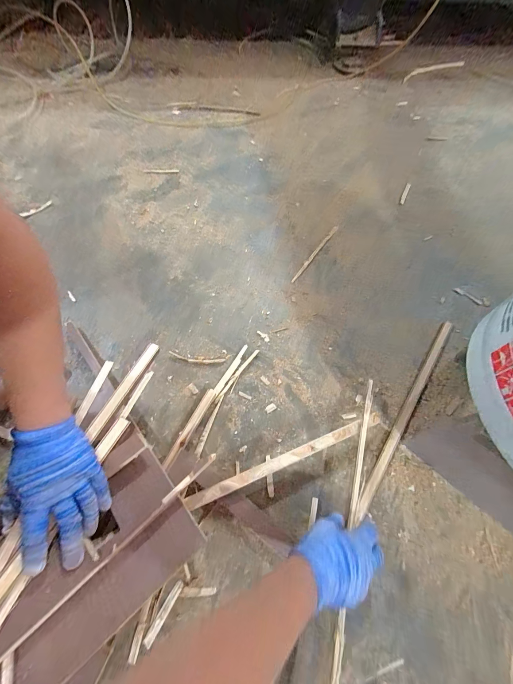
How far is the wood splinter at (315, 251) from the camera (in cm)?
67.5
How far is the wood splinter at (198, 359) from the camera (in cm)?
53.2
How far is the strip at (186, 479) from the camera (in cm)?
36.5
